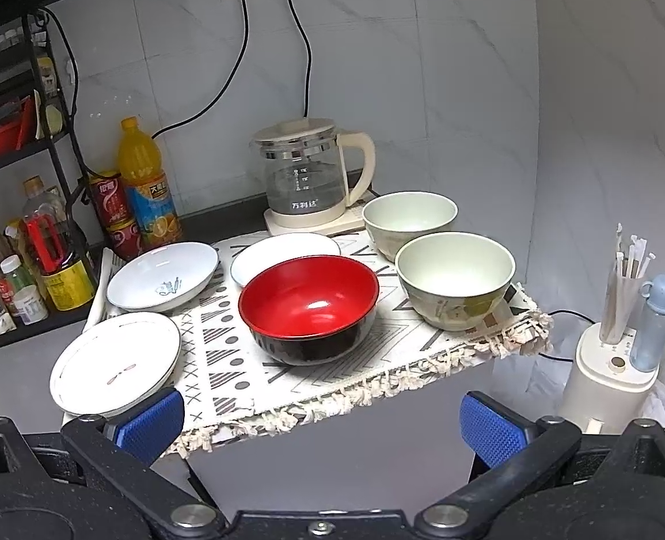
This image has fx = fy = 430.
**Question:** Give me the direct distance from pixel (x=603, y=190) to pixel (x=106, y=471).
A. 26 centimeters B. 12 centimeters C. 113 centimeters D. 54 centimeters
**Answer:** C

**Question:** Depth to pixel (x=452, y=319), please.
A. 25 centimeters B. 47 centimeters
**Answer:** B

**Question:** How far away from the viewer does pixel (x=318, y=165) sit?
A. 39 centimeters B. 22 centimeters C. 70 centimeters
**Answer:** C

